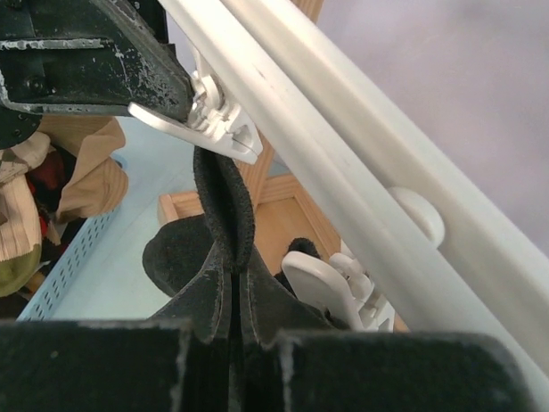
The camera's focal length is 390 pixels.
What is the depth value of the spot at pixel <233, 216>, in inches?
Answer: 4.8
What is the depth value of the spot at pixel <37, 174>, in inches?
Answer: 15.4
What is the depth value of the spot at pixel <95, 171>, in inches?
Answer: 15.5
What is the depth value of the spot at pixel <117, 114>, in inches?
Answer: 5.2
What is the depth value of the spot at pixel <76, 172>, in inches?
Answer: 15.2
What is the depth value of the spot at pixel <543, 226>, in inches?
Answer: 21.8
